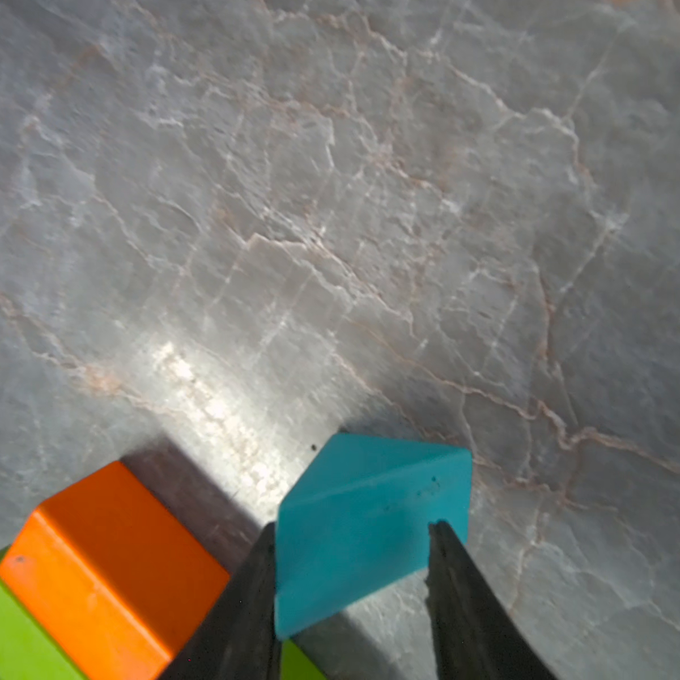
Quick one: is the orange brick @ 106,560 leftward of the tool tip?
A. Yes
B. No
A.

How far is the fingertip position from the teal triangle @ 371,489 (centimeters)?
1.8 cm

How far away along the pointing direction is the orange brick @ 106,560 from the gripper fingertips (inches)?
0.3 in

